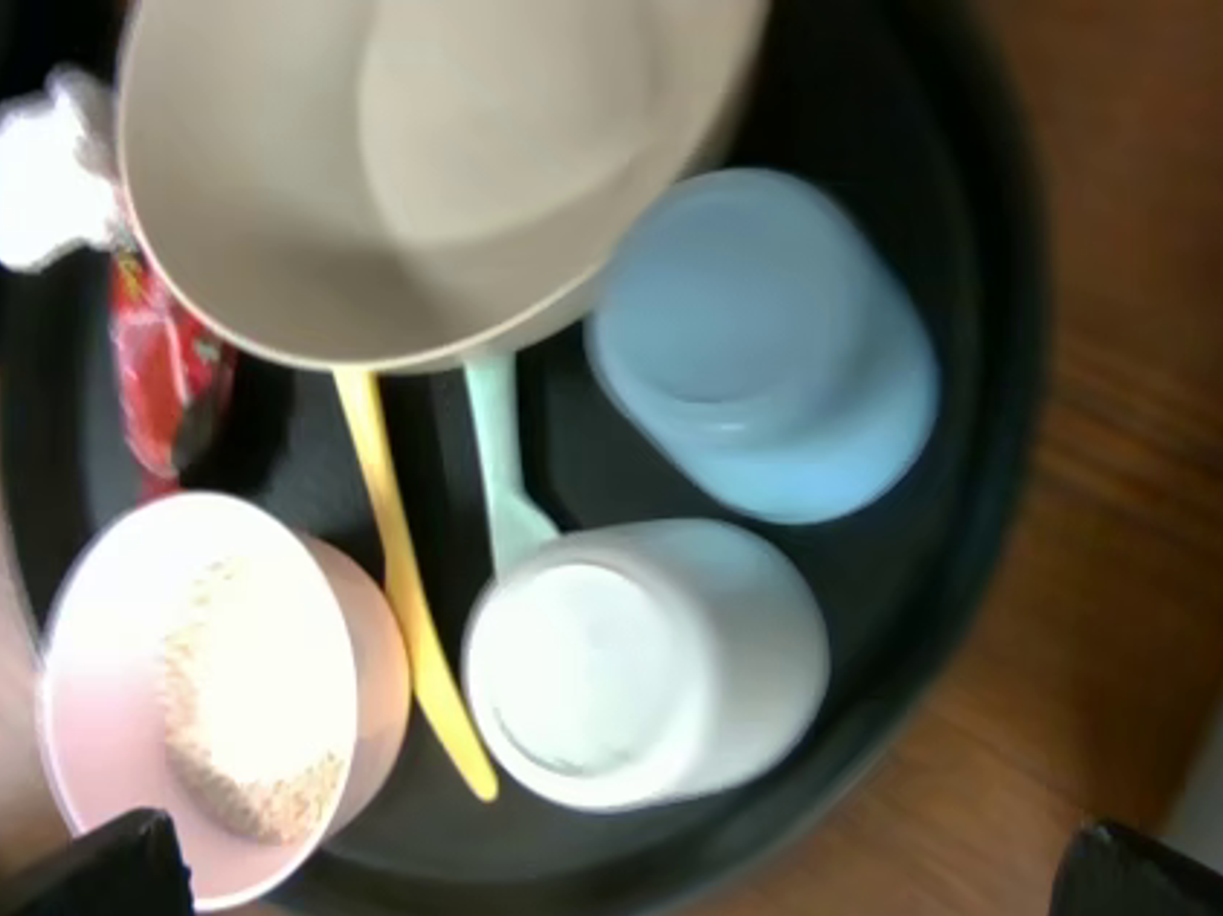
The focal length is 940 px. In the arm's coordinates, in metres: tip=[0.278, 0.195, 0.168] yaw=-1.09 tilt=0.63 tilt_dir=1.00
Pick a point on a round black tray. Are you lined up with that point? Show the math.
Round black tray: pixel (882, 117)
Where the gripper would land if it went straight down: (839, 712)
Offset right in the image ≈ 0.016 m
Offset up in the image ≈ 0.167 m
Image right, in the arm's axes = (cos(yaw), sin(yaw)) = (cos(-1.09), sin(-1.09)) = (0.462, -0.887)
Image up, in the arm's axes = (-sin(yaw), cos(yaw)) = (0.887, 0.462)
Move = offset right · image right + offset up · image up = 0.016 · (0.462, -0.887) + 0.167 · (0.887, 0.462) = (0.156, 0.063) m
Target = tip + move = (0.278, 0.195) + (0.156, 0.063) = (0.434, 0.258) m
Length of the move = √(0.156² + 0.063²) = 0.168 m
Lined up (within 0.02 m)? 0.168 ≥ 0.02, so no
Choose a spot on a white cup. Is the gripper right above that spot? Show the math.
White cup: pixel (644, 656)
Where the gripper would land if it went straight down: (839, 712)
Offset right in the image ≈ -0.027 m
Offset up in the image ≈ 0.017 m
Image right, in the arm's axes = (cos(yaw), sin(yaw)) = (cos(-1.09), sin(-1.09)) = (0.462, -0.887)
Image up, in the arm's axes = (-sin(yaw), cos(yaw)) = (0.887, 0.462)
Move = offset right · image right + offset up · image up = -0.027 · (0.462, -0.887) + 0.017 · (0.887, 0.462) = (0.003, 0.032) m
Target = tip + move = (0.278, 0.195) + (0.003, 0.032) = (0.281, 0.227) m
Length of the move = √(0.003² + 0.032²) = 0.032 m
Lined up (within 0.02 m)? 0.032 ≥ 0.02, so no
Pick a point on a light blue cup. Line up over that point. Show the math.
Light blue cup: pixel (760, 349)
Where the gripper would land if it went straight down: (839, 712)
Offset right in the image ≈ -0.002 m
Offset up in the image ≈ 0.078 m
Image right, in the arm's axes = (cos(yaw), sin(yaw)) = (cos(-1.09), sin(-1.09)) = (0.462, -0.887)
Image up, in the arm's axes = (-sin(yaw), cos(yaw)) = (0.887, 0.462)
Move = offset right · image right + offset up · image up = -0.002 · (0.462, -0.887) + 0.078 · (0.887, 0.462) = (0.068, 0.038) m
Target = tip + move = (0.278, 0.195) + (0.068, 0.038) = (0.346, 0.233) m
Length of the move = √(0.068² + 0.038²) = 0.078 m
Lined up before moving (within 0.02 m)? 0.078 ≥ 0.02, so no
